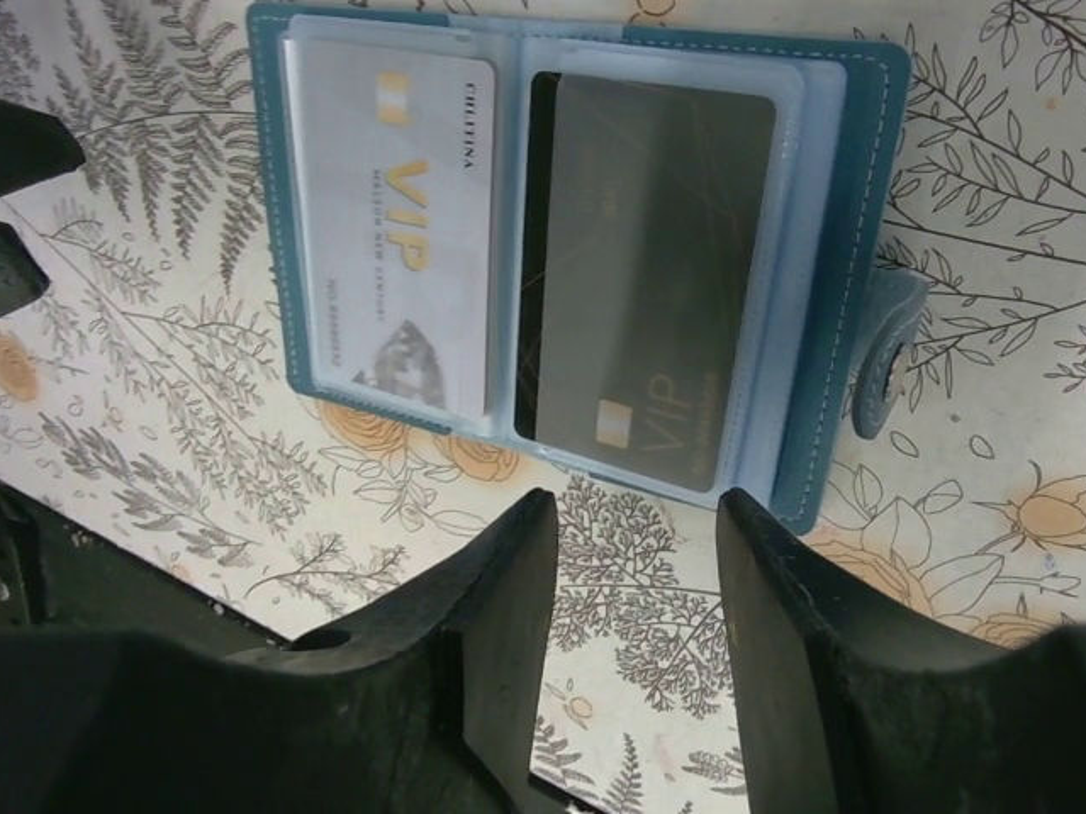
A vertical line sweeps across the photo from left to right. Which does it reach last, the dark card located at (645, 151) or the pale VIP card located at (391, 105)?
the dark card
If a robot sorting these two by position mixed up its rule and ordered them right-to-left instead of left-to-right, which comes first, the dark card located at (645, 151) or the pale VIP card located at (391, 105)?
the dark card
